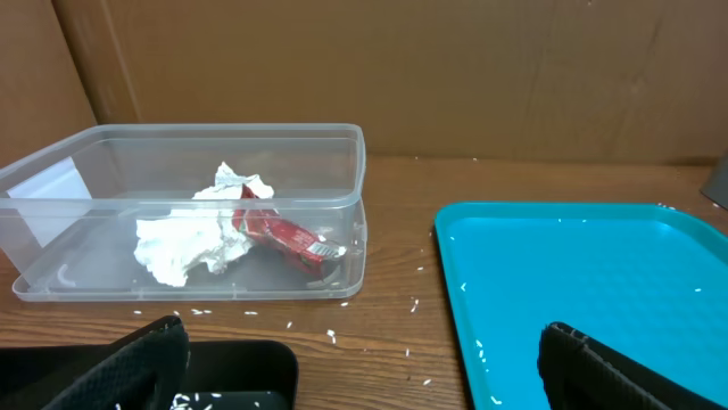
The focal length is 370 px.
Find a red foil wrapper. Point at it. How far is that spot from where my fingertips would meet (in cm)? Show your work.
Where the fingertips would meet: pixel (362, 337), depth ~ 9.5 cm
Red foil wrapper: pixel (314, 255), depth ~ 31.5 cm
Forward = object depth - fingertip depth = 31.5 - 9.5 = 22.0 cm
Right of the fingertips ~ -4.3 cm
Down from the fingertips ~ 0.8 cm
Total distance = sqrt(forward**2 + right**2 + down**2) = sqrt(22.0**2 + (-4.3)**2 + 0.8**2) = 22.4 cm
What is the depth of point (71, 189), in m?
0.39
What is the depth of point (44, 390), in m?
0.06
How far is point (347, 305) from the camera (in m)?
0.33
